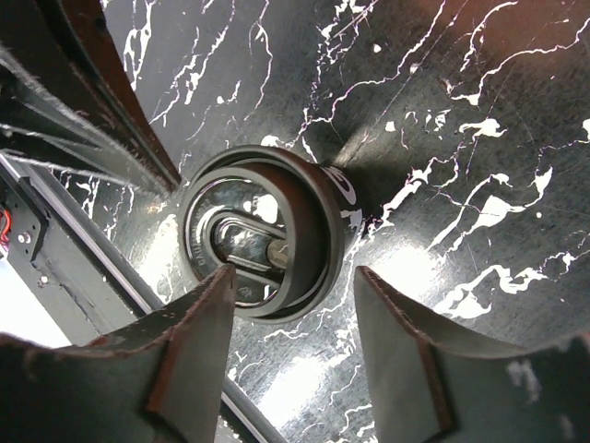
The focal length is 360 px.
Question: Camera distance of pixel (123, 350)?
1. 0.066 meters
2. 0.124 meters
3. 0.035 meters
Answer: 1

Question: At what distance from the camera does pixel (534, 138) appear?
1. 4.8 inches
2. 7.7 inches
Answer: 2

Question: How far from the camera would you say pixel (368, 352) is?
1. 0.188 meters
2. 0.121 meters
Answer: 2

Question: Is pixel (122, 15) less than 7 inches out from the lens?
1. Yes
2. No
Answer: 2

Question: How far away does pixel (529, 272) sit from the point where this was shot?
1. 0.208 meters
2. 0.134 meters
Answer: 1

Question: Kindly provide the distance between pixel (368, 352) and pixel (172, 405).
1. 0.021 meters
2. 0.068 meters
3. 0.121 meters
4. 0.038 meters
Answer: 2

